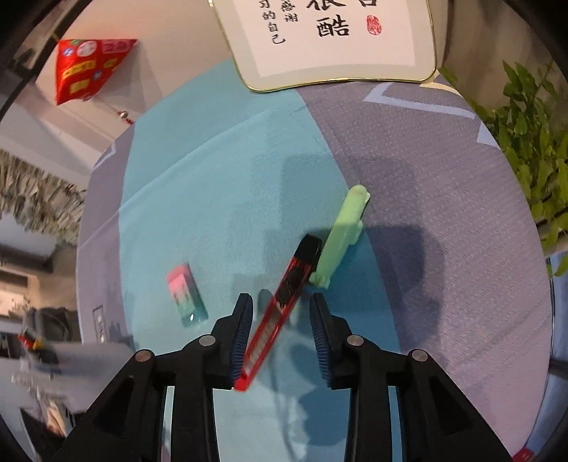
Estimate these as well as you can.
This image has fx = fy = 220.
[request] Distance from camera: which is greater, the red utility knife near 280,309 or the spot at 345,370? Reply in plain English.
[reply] In terms of distance to the camera, between the red utility knife near 280,309 and the spot at 345,370 the larger belongs to the red utility knife near 280,309.
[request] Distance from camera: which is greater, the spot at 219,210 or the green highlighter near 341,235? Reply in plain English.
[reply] In terms of distance to the camera, between the spot at 219,210 and the green highlighter near 341,235 the larger belongs to the spot at 219,210.
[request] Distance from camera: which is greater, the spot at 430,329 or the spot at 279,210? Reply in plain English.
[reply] In terms of distance to the camera, between the spot at 430,329 and the spot at 279,210 the larger belongs to the spot at 279,210.
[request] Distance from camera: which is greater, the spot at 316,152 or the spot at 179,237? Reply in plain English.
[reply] In terms of distance to the camera, between the spot at 316,152 and the spot at 179,237 the larger belongs to the spot at 179,237.
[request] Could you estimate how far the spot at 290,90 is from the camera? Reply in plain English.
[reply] The spot at 290,90 is at a depth of 6.9 in.
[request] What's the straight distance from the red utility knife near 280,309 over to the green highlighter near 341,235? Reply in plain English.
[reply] The Euclidean distance from the red utility knife near 280,309 to the green highlighter near 341,235 measures 2.3 in.
